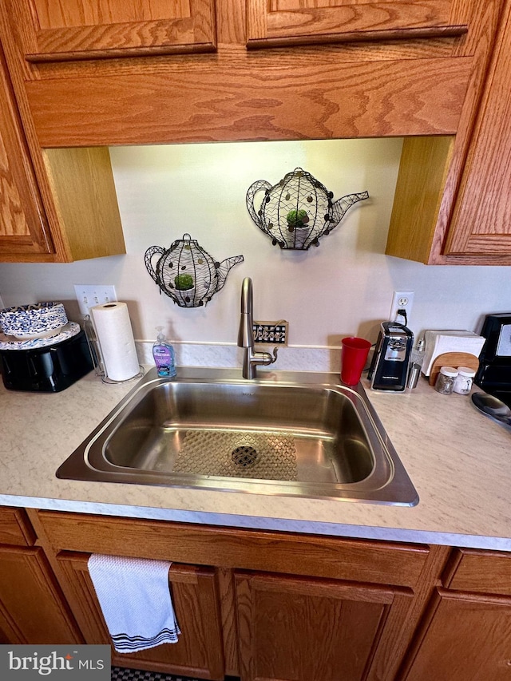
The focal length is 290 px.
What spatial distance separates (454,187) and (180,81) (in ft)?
2.19

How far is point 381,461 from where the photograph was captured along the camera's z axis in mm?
764

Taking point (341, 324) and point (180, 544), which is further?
point (341, 324)

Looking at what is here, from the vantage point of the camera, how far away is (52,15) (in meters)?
0.62

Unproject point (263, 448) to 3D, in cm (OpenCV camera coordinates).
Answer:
(3, 40, 107)

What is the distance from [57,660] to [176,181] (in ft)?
5.27

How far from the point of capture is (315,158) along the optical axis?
934mm

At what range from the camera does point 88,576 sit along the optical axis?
769 mm

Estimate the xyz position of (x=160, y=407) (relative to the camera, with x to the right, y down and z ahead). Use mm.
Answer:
(-375, 266, 1149)

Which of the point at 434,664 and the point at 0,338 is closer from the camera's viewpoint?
the point at 434,664

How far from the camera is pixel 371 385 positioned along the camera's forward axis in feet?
3.54

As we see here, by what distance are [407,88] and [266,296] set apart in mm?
688

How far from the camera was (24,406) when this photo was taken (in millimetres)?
995

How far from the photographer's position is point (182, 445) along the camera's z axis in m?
1.10

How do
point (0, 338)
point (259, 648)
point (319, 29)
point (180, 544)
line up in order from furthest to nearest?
point (0, 338)
point (259, 648)
point (180, 544)
point (319, 29)

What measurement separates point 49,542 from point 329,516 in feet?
2.35

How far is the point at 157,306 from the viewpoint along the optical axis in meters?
1.19

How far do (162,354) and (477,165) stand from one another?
1.08 meters

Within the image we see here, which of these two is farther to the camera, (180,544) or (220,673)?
(220,673)

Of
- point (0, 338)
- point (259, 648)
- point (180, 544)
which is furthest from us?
point (0, 338)

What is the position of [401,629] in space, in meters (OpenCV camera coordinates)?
(0.37, 0.73, 0.73)

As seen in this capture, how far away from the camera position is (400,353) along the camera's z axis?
3.31 feet

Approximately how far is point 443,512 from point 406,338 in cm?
54
